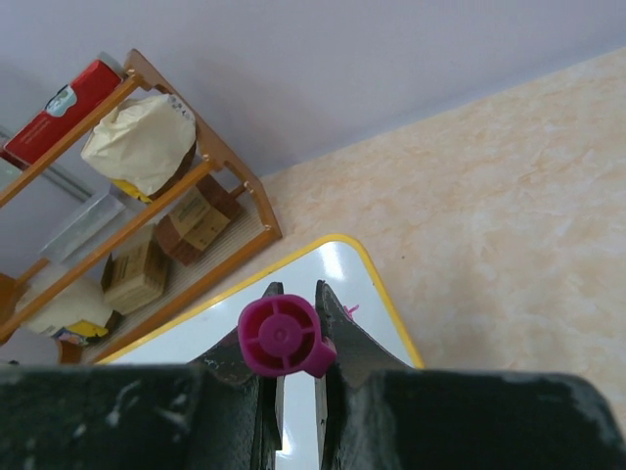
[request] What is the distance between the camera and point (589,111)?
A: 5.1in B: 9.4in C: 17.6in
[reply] C
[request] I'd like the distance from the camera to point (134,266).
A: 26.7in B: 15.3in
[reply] A
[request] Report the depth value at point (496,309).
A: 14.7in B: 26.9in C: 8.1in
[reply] A
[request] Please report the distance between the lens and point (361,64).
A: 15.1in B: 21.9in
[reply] B
